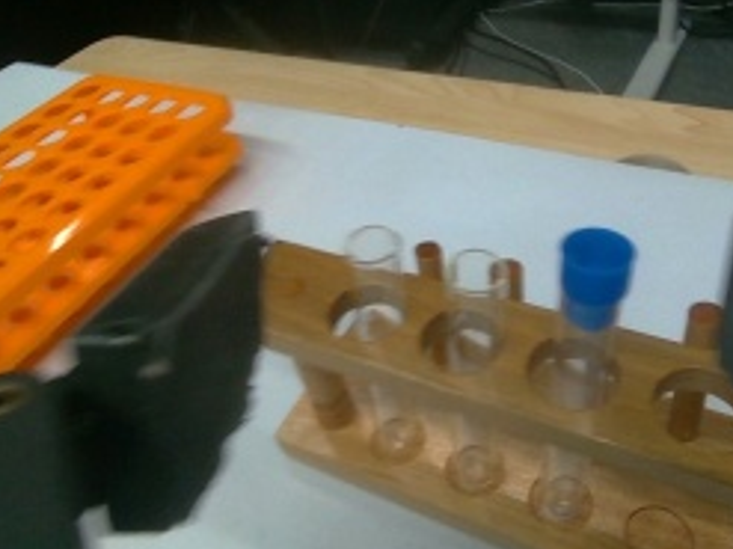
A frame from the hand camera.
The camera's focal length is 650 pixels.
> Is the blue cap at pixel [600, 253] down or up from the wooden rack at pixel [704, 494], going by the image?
Up.
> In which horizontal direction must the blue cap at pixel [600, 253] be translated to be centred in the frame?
Left.
